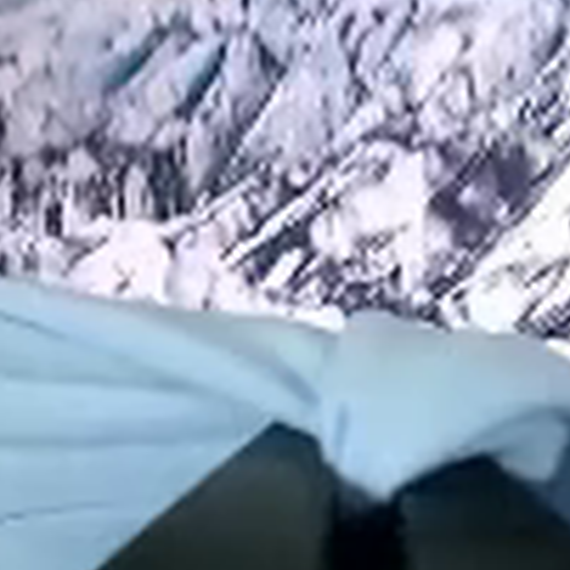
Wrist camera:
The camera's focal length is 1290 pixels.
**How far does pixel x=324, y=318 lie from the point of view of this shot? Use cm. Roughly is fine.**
63 cm

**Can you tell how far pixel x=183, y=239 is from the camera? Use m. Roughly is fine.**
0.67 m

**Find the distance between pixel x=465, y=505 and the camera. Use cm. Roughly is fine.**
13 cm

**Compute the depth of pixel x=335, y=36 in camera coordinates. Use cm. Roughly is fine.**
69 cm

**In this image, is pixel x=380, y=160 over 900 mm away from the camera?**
no

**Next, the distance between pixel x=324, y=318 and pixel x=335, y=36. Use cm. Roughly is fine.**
16 cm

